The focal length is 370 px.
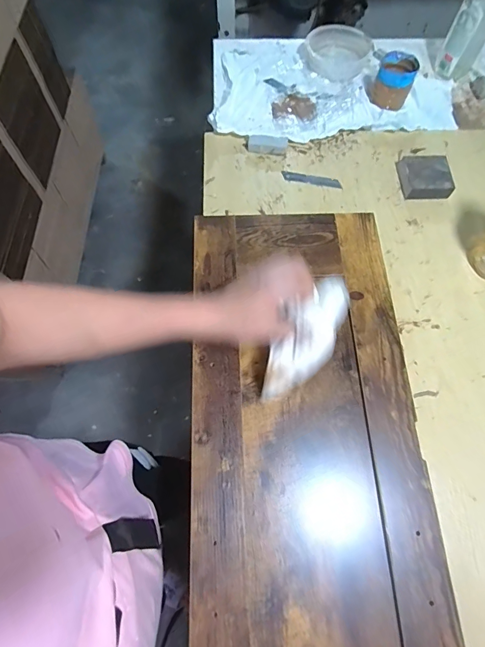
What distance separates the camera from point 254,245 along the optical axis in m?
0.55

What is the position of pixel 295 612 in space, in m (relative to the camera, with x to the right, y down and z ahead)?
(0.055, 0.301, 0.390)

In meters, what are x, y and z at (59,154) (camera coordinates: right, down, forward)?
(-0.636, -0.585, 1.299)

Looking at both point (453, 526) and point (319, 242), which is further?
point (319, 242)

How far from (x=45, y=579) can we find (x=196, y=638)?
246mm

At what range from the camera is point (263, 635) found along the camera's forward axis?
1.250ft

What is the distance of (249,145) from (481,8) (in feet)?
1.53

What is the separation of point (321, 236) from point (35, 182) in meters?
0.99

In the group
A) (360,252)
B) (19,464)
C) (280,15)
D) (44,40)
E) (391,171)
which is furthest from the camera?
(44,40)

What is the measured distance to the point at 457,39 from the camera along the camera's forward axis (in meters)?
0.68

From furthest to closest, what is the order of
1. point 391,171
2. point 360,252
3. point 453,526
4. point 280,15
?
1. point 280,15
2. point 391,171
3. point 360,252
4. point 453,526

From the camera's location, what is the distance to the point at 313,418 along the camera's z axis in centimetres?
46.4

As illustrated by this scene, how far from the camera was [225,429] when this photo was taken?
45.2cm

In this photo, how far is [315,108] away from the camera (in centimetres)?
70.2

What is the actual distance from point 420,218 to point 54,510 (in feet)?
1.99

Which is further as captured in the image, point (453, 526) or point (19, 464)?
point (453, 526)

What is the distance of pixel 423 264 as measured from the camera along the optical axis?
566 mm

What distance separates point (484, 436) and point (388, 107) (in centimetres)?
59.3

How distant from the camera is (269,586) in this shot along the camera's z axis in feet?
1.31

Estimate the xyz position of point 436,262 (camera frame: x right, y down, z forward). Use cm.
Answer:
(29.4, -9.2, 56.7)

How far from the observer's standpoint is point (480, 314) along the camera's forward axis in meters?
0.53

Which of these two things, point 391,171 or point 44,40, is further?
point 44,40

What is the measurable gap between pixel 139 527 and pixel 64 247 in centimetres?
103.4
